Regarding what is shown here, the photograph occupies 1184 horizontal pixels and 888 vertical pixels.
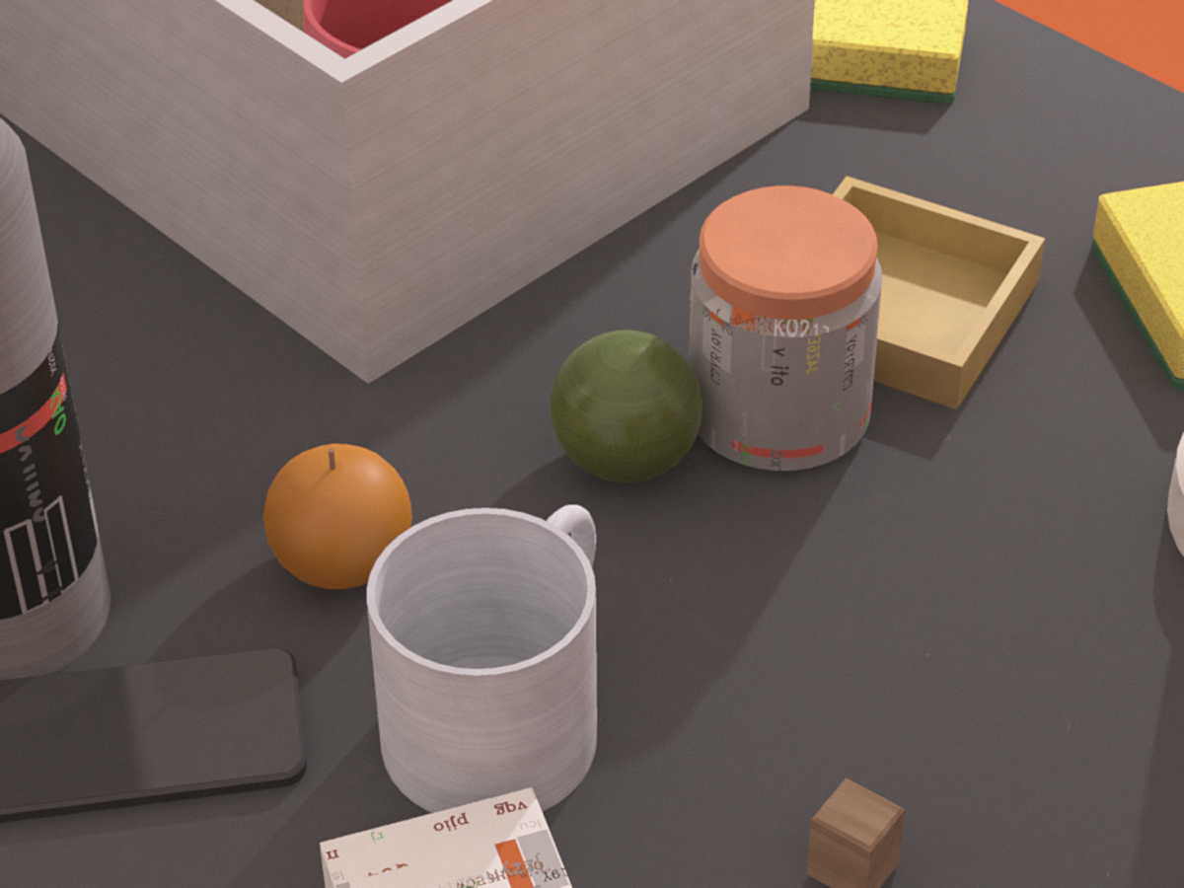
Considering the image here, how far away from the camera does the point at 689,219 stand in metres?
1.31

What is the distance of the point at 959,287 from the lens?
1.27 metres

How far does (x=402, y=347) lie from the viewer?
1.24m

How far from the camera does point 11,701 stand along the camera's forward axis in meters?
1.08

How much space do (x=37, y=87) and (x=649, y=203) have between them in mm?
312

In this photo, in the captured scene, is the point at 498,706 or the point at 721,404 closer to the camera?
the point at 498,706

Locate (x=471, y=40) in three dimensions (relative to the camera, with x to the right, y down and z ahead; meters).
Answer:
(-0.052, -0.175, 1.159)

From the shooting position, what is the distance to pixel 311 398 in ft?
4.01

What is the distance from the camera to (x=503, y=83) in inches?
46.85

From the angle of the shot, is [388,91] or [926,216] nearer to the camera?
[388,91]

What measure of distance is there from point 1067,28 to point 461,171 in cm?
194.8

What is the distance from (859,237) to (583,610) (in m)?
0.23

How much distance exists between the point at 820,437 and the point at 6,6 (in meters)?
0.47

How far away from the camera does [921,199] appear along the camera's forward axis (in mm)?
1284

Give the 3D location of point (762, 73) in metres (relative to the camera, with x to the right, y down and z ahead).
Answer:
(0.085, -0.185, 1.333)

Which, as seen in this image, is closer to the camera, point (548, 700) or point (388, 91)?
point (548, 700)

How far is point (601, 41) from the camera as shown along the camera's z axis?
1226 mm
